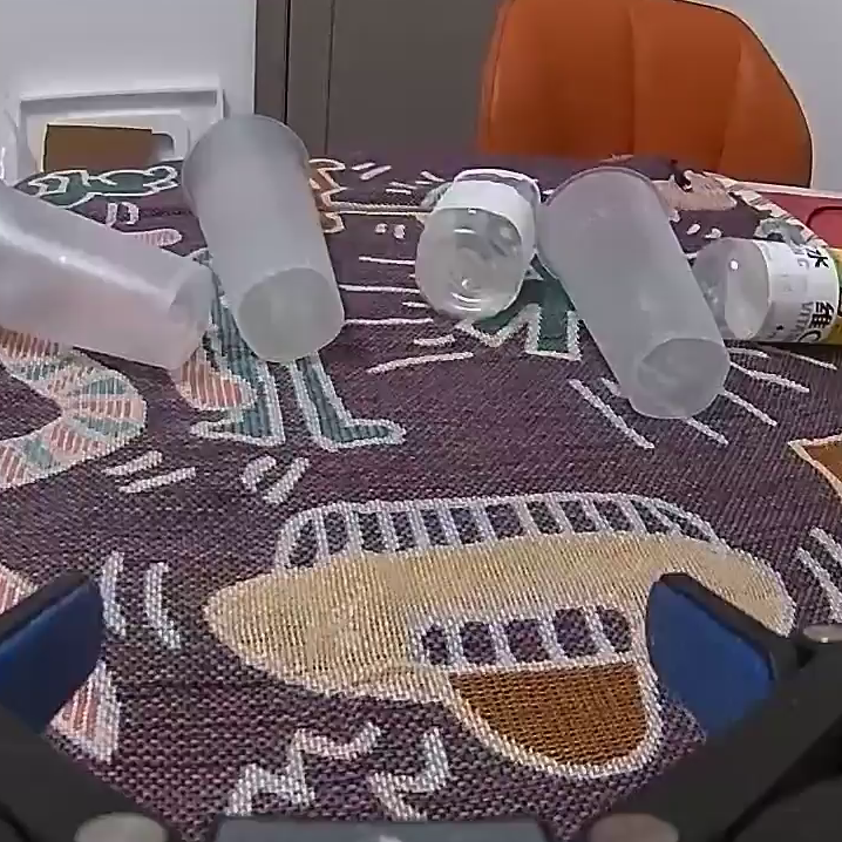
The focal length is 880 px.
A gripper closing on the small bottle located at [481, 229] needs an opening of about 6.3 centimeters.
For the patterned cloth versus the frosted cup located at [605, 235], closer to the camera is the patterned cloth.
Along the camera's viewing axis, the small bottle located at [481, 229] is 48.5 centimeters out.
